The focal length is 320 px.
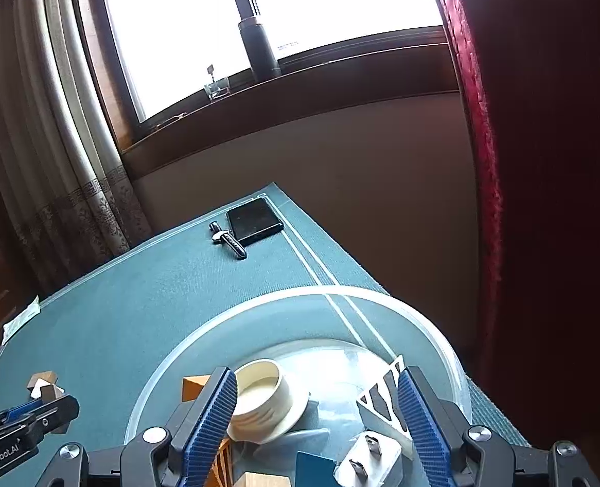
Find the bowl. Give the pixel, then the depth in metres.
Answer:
(163, 375), 0.220 metres

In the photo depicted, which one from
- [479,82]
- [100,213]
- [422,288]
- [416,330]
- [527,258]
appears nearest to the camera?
[416,330]

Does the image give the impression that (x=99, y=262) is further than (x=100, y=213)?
Yes

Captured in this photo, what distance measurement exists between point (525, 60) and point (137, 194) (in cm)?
110.0

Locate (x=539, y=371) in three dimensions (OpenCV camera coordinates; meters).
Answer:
(0.456, 0.227, 0.441)

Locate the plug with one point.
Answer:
(372, 472)

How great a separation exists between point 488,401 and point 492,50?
40.8 cm

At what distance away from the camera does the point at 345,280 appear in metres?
0.311

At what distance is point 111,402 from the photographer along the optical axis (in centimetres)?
24.7

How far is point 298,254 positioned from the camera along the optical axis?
0.388 meters

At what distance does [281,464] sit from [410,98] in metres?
0.682

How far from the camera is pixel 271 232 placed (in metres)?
0.462

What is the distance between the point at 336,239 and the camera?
83.2cm

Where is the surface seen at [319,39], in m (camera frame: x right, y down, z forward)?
(0.041, -0.549, 0.720)

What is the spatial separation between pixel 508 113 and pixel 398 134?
0.333m

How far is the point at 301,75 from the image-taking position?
0.656 meters

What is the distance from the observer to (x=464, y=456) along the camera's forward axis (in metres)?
0.060

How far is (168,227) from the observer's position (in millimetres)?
1018

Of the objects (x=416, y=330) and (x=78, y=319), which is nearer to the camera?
(x=416, y=330)

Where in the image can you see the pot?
(261,400)
